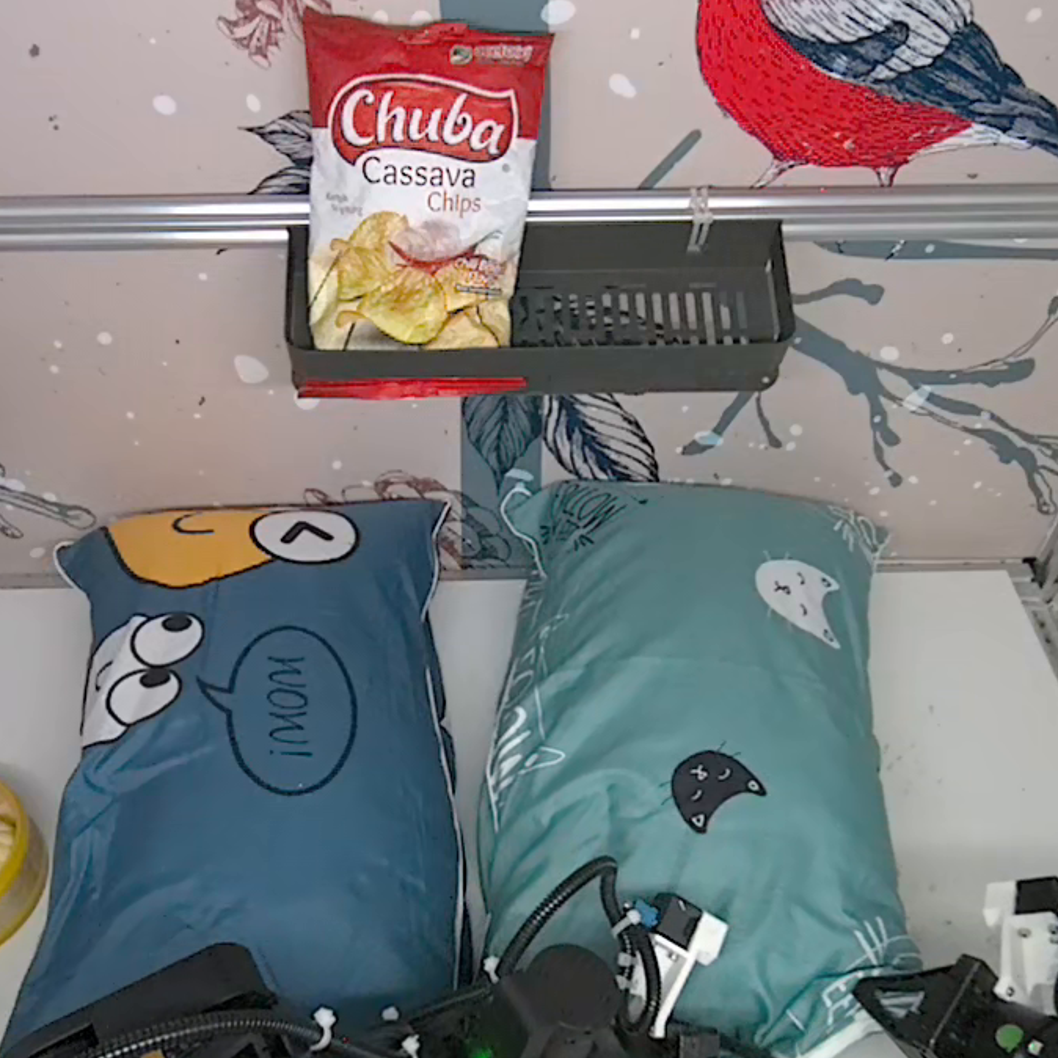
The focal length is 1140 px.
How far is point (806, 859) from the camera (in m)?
0.84
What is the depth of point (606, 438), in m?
1.17
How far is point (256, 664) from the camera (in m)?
0.96
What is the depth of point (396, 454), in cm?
118.2
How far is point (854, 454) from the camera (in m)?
1.18
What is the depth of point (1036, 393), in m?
1.10
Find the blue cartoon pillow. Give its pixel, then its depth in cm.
(253, 758), 90.1 cm
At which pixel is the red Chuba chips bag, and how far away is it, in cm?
(426, 135), 84.5 cm
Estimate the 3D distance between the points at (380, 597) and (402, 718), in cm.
14.6
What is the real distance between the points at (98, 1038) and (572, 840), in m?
0.45
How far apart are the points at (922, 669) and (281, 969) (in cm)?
75.5
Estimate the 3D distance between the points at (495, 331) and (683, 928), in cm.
48.2
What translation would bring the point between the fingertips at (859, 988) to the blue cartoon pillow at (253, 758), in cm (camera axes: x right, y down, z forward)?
-43.6, -14.8, 12.0
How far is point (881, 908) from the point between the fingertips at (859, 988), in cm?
9.1
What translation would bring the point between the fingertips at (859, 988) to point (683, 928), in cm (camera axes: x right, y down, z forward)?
-12.4, -4.5, -1.9
